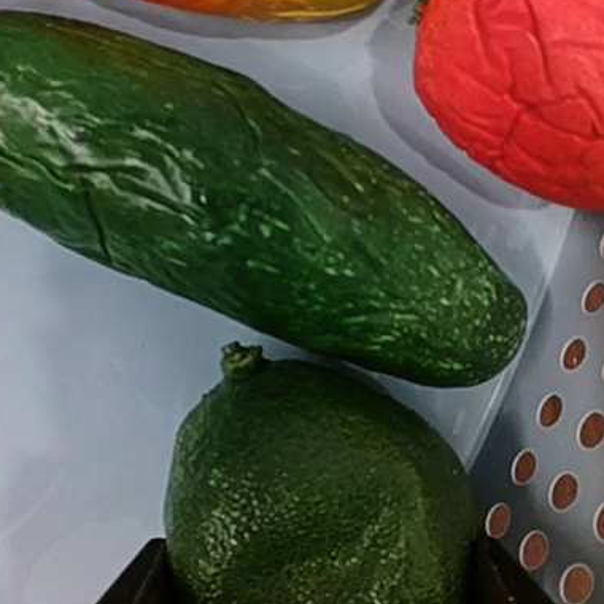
Question: If you cut the photo in half but wanted to keep the cucumber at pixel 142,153, which half would you keep, right or left?
(1) left
(2) right
Answer: (1)

Question: Which way would a fan aimed from the green fruit at pixel 321,511 at the cucumber push the air, right or left as seen by the camera?
(1) left
(2) right
Answer: (1)

Question: Using the usual image convention with the origin at the top-left corner, which has a smaller row index: the cucumber or the green fruit at pixel 321,511?
(1) the green fruit
(2) the cucumber
Answer: (2)

